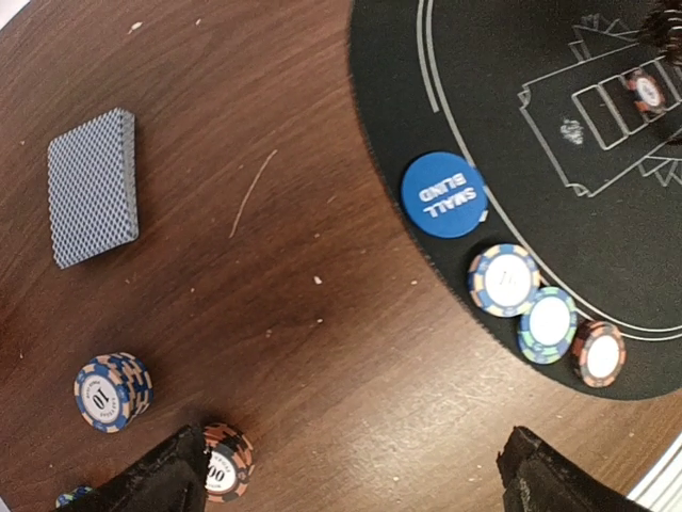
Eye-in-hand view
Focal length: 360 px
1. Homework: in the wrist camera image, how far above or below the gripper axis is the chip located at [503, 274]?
8 mm up
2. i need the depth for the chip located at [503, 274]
Roughly 182 mm
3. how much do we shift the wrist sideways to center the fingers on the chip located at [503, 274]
81 mm to the right
